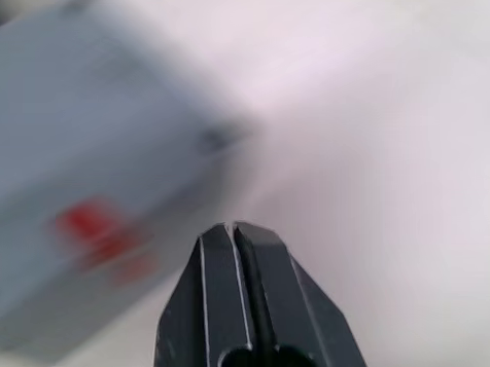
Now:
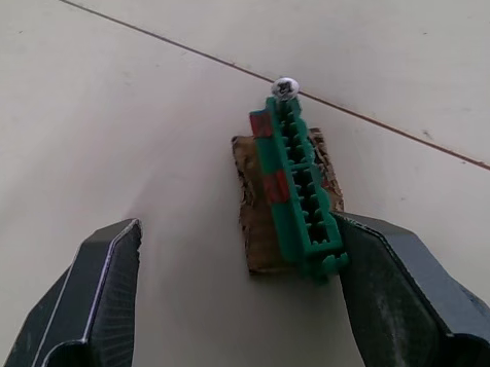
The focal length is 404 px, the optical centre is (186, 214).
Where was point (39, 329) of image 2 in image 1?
on the gripper
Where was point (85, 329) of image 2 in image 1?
on the gripper
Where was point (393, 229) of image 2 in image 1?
on the gripper
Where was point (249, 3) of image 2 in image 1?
out of view
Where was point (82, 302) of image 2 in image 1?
on the gripper
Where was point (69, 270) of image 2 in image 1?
on the gripper
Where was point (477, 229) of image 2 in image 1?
out of view
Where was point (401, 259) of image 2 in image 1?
on the gripper
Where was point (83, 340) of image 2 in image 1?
on the gripper
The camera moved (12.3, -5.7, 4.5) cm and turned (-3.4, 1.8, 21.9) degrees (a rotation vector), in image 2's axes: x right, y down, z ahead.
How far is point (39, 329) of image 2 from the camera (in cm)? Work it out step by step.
In image 1: it moves with the camera, so can't triangulate
Estimated depth ≈ 6.3 cm
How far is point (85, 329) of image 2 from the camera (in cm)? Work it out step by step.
In image 1: it moves with the camera, so can't triangulate
Estimated depth ≈ 6.2 cm
